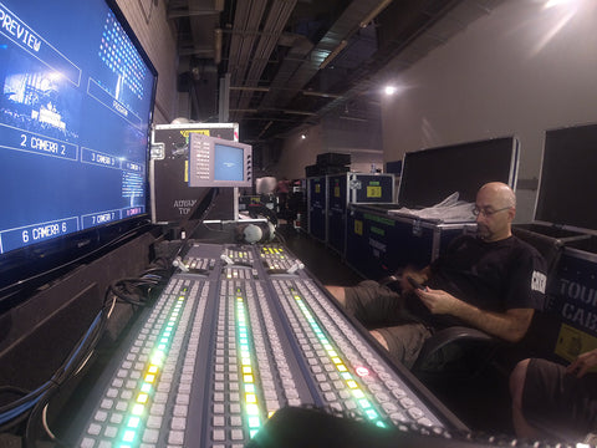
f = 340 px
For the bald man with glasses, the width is 0.39 m.
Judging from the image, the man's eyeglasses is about 0.17 m long.
